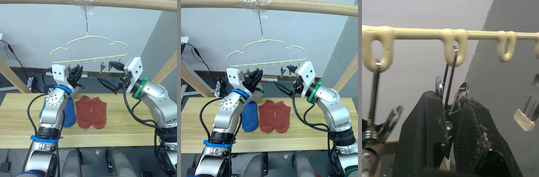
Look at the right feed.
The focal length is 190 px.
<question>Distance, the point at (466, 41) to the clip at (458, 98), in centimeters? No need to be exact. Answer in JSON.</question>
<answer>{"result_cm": 4}</answer>
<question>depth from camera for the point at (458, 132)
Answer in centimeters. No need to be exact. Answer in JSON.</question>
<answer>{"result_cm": 9}</answer>
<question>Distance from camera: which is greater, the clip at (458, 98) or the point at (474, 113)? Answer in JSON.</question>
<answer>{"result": "clip at (458, 98)"}</answer>
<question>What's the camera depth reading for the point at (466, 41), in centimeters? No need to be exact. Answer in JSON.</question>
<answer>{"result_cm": 12}</answer>
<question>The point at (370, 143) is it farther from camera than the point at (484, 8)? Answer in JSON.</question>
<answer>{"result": false}</answer>
